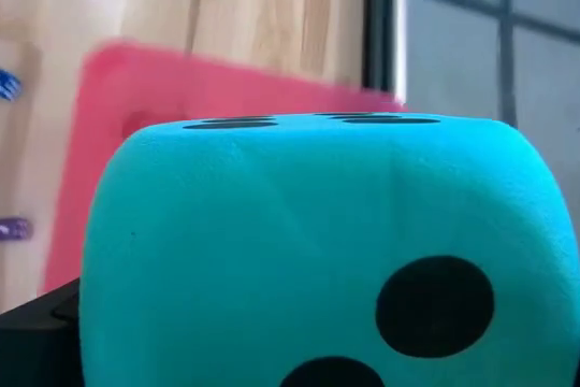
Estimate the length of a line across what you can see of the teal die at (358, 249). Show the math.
Physical size ≈ 7.6 cm
Edge pixels: (85, 249), (576, 249)
Size in the image = 576 − 85 = 491 px
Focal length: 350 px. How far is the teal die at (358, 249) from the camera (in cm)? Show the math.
Depth = focal length × physical size / size in the image = 350 × 7.6 / 491 = 5.4 cm
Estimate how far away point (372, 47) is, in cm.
28.0
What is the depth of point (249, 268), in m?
0.05
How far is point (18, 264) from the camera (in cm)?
20.7
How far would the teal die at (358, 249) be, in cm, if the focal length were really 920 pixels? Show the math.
Depth = focal length × physical size / size in the image = 920 × 7.6 / 491 = 14.2 cm
